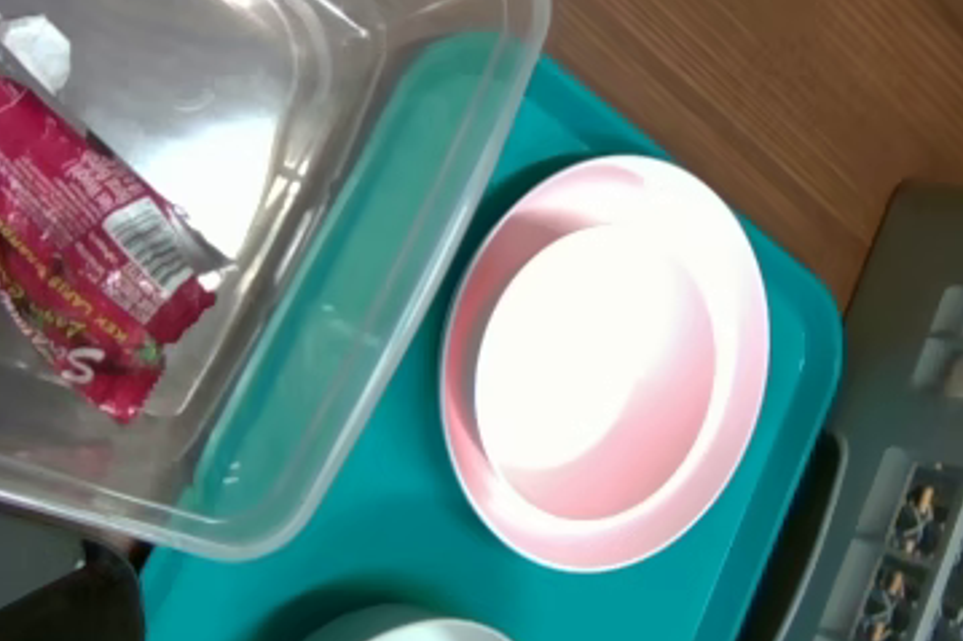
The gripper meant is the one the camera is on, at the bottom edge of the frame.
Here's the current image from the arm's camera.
How deep is the red wrapper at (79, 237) relative to the fingertips, in the gripper's pointing direction?
a. 162.6 centimetres
b. 76.5 centimetres
c. 36.0 centimetres
d. 17.0 centimetres
=> d.
Give the two-axis move, ignoring depth, that centers the gripper on the teal tray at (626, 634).
a. 3.2 centimetres left and 26.9 centimetres up
b. 3.2 centimetres right and 26.9 centimetres up
c. 3.2 centimetres right and 26.9 centimetres down
d. 3.2 centimetres left and 26.9 centimetres down
=> c.
Are the gripper and the round pale pink plate at (631, 191) aligned to within 3 centimetres?
a. No
b. Yes
=> a.
What lateral correction lines the TCP up with the red wrapper?
a. 14.4 centimetres left
b. 14.4 centimetres right
=> a.
remaining TCP advance to the teal tray?
a. 11.8 centimetres
b. 17.1 centimetres
c. 24.9 centimetres
=> c.
How far must you still advance to be level with the round pale pink plate at (631, 191)?
a. 30.2 centimetres
b. 16.3 centimetres
=> a.
